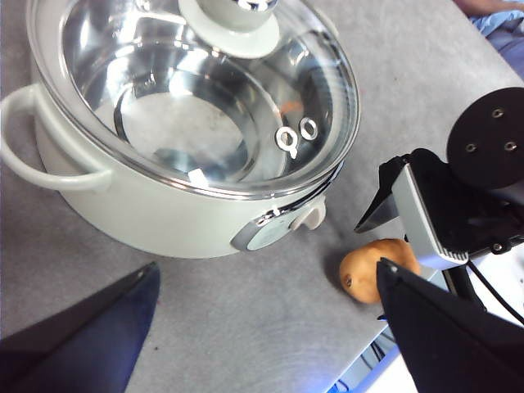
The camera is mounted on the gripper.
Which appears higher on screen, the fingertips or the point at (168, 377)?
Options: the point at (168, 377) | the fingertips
the fingertips
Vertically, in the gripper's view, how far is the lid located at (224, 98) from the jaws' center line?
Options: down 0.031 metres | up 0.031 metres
up 0.031 metres
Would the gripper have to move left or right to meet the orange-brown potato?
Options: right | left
right
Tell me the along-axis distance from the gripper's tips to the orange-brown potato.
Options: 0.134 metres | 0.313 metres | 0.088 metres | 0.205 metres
0.205 metres
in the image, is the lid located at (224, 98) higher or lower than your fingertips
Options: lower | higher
higher
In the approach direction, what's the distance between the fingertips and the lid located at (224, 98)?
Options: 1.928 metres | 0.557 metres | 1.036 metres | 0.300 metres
0.300 metres
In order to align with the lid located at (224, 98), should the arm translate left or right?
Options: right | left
left
